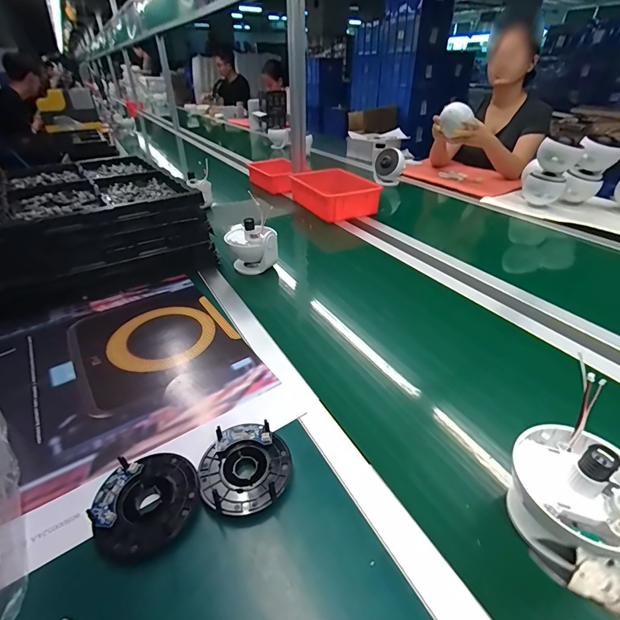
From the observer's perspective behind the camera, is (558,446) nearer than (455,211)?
Yes

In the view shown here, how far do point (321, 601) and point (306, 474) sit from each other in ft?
0.406

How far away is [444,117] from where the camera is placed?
4.248 feet

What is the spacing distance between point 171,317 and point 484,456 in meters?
0.562

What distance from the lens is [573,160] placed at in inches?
42.48

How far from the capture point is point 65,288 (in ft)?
2.171

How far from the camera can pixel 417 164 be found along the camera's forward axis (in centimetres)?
170.9

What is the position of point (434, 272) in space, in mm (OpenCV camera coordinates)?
(320, -96, 903)

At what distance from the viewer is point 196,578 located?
32.7 centimetres

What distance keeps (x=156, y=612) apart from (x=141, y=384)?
29.4cm

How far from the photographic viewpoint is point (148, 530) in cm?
34.3

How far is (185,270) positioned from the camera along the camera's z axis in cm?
79.5

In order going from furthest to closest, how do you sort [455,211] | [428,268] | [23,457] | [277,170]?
[455,211] > [277,170] > [428,268] > [23,457]

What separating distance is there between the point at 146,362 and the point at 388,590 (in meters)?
0.455

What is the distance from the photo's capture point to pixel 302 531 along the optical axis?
0.364 metres

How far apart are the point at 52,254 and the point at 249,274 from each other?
0.376 metres

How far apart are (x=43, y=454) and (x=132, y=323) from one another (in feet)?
0.888

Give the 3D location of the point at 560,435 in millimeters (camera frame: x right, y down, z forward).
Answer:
(270, 136, 379)

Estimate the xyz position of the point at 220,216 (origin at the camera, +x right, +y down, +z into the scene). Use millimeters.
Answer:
(-312, -324, 1222)

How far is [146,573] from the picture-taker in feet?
1.073

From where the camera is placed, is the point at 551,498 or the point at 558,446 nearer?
the point at 551,498

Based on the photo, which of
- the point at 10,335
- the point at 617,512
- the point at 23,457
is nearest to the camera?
the point at 617,512

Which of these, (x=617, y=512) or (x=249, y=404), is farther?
(x=249, y=404)
